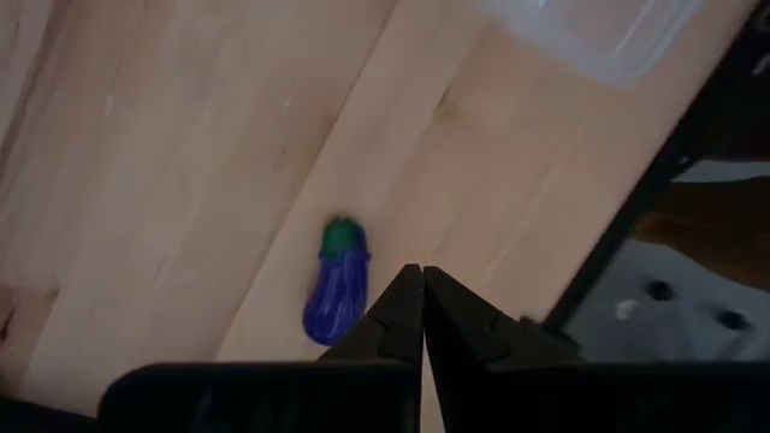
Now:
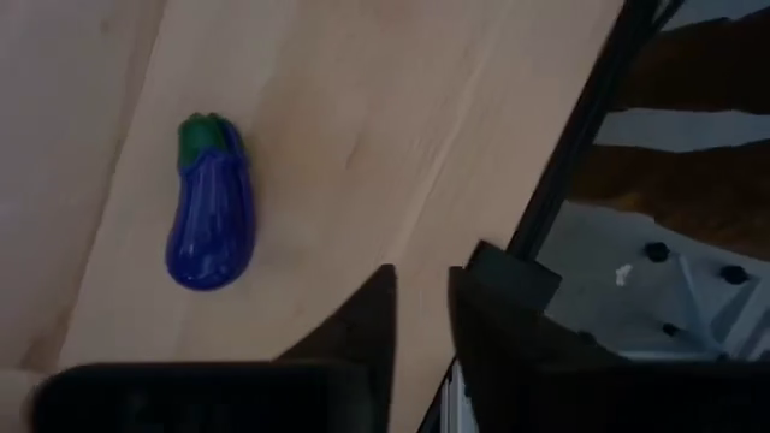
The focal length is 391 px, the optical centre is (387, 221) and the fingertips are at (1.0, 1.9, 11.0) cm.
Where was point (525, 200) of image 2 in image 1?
[566, 278]
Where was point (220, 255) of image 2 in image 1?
[344, 321]
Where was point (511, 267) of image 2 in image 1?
[544, 337]
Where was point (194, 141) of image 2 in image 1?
[334, 239]
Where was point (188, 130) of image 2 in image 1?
[329, 230]
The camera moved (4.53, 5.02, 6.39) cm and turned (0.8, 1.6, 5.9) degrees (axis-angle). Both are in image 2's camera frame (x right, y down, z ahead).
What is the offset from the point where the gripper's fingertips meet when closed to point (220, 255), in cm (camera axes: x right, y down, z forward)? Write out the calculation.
Same point in image 1: (344, 321)
Lens distortion: small
Corrected for the turn = (344, 321) rotated by (-0.8, -1.6, -5.9) degrees = (344, 332)
Parallax in x = 344 − 220 = 124 px
Pixels from centre = 344 − 387 = -43 px
Depth = (focal length × move right − pixels from centre × move ahead) ÷ parallax = (391 × 4.53 − (-43) × 6.39) ÷ 124 = (1771.23 − (-274.77)) ÷ 124 = 2046 ÷ 124 = 16.5 cm
Right of the camera = (x − centre x) × depth ÷ focal length = (220 − 387) × 16.5 ÷ 391 = -7.0 cm
Down from the camera = (y − centre y) × depth ÷ focal length = (255 − 221) × 16.5 ÷ 391 = 1.4 cm
From the fingertips = (right, down, depth) − fingertips = (-7.0, 1.4, 16.5) − (1.0, 1.9, 11.0) = (-8.0, -0.5, 5.5) cm
Between the fingers? no
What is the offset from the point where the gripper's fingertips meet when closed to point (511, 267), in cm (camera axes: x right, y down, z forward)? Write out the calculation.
Same point in image 1: (544, 337)
Lens distortion: small
Corrected for the turn = (544, 337) rotated by (-0.8, -1.6, -5.9) degrees = (543, 326)
Parallax in y = 326 − 267 = 59 px
Pixels from centre = 326 − 221 = 105 px
Depth = (focal length × move down − pixels from centre × move ahead) ÷ parallax = (391 × 5.02 − 105 × 6.39) ÷ 59 = (1962.82 − 670.95) ÷ 59 = 1291.87 ÷ 59 = 21.9 cm
Right of the camera = (x − centre x) × depth ÷ focal length = (511 − 387) × 21.9 ÷ 391 = 6.9 cm
Down from the camera = (y − centre y) × depth ÷ focal length = (267 − 221) × 21.9 ÷ 391 = 2.6 cm
From the fingertips = (right, down, depth) − fingertips = (6.9, 2.6, 21.9) − (1.0, 1.9, 11.0) = (5.9, 0.7, 10.9) cm
Between the fingers? no
